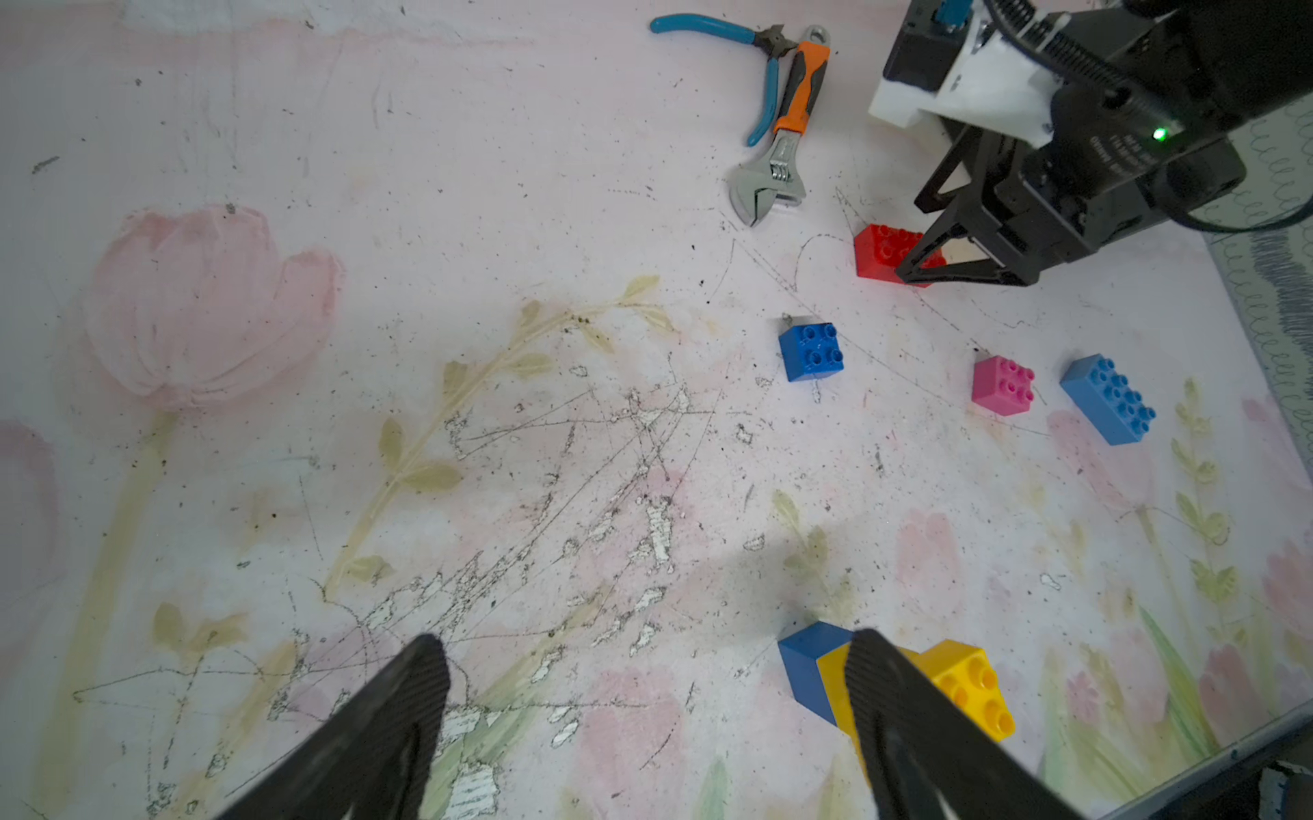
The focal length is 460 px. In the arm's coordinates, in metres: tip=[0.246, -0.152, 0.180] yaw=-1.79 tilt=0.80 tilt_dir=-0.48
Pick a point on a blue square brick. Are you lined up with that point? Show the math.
Blue square brick: pixel (809, 343)
Going straight down, the gripper lands at: (570, 592)
Error right in the image ≈ 0.148 m
Error up in the image ≈ 0.142 m
Image right, in the arm's axes = (cos(yaw), sin(yaw)) = (cos(-1.79), sin(-1.79)) = (-0.217, -0.976)
Image up, in the arm's axes = (-sin(yaw), cos(yaw)) = (0.976, -0.217)
Move = error right * image right + error up * image up = 0.148 * (-0.217, -0.976) + 0.142 * (0.976, -0.217) = (0.106, -0.175) m
New position = tip + move = (0.246, -0.152) + (0.106, -0.175) = (0.352, -0.327) m
Distance to move = sqrt(0.106^2 + (-0.175)^2) = 0.205 m
Lined up (within 0.02 m)? 0.205 >= 0.02, so no
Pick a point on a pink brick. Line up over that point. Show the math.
Pink brick: pixel (1000, 391)
Going straight down, the gripper lands at: (570, 592)
Error right in the image ≈ 0.305 m
Error up in the image ≈ 0.123 m
Image right, in the arm's axes = (cos(yaw), sin(yaw)) = (cos(-1.79), sin(-1.79)) = (-0.217, -0.976)
Image up, in the arm's axes = (-sin(yaw), cos(yaw)) = (0.976, -0.217)
Move = error right * image right + error up * image up = 0.305 * (-0.217, -0.976) + 0.123 * (0.976, -0.217) = (0.054, -0.324) m
New position = tip + move = (0.246, -0.152) + (0.054, -0.324) = (0.300, -0.476) m
Distance to move = sqrt(0.054^2 + (-0.324)^2) = 0.328 m
Already lined up (within 0.02 m)? 0.328 >= 0.02, so no
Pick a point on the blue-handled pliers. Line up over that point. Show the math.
Blue-handled pliers: pixel (768, 38)
Going straight down, the gripper lands at: (570, 592)
Error right in the image ≈ 0.141 m
Error up in the image ≈ 0.393 m
Image right, in the arm's axes = (cos(yaw), sin(yaw)) = (cos(-1.79), sin(-1.79)) = (-0.217, -0.976)
Image up, in the arm's axes = (-sin(yaw), cos(yaw)) = (0.976, -0.217)
Move = error right * image right + error up * image up = 0.141 * (-0.217, -0.976) + 0.393 * (0.976, -0.217) = (0.353, -0.223) m
New position = tip + move = (0.246, -0.152) + (0.353, -0.223) = (0.599, -0.375) m
Distance to move = sqrt(0.353^2 + (-0.223)^2) = 0.418 m
Already lined up (within 0.02 m)? 0.418 >= 0.02, so no
